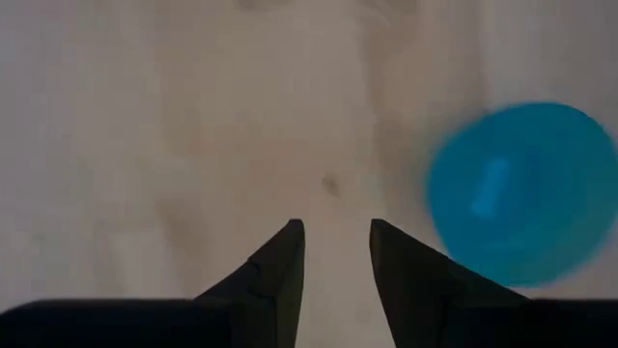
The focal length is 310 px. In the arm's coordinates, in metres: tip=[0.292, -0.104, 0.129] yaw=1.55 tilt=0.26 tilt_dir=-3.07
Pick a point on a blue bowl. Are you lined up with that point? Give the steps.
Blue bowl: pixel (522, 185)
Going straight down, the gripper lands at: (329, 185)
Error right in the picture ≈ 0.150 m
Error up in the picture ≈ 0.001 m
Picture right, in the arm's axes = (cos(yaw), sin(yaw)) = (cos(1.55), sin(1.55)) = (0.021, 1.000)
Picture up, in the arm's axes = (-sin(yaw), cos(yaw)) = (-1.000, 0.021)
Move = error right × picture right + error up × picture up = 0.150 × (0.021, 1.000) + 0.001 × (-1.000, 0.021) = (0.002, 0.150) m
Goal = tip + move = (0.292, -0.104) + (0.002, 0.150) = (0.294, 0.046) m
Distance to move = √(0.002² + 0.150²) = 0.150 m
Lined up (within 0.02 m)? 0.150 ≥ 0.02, so no
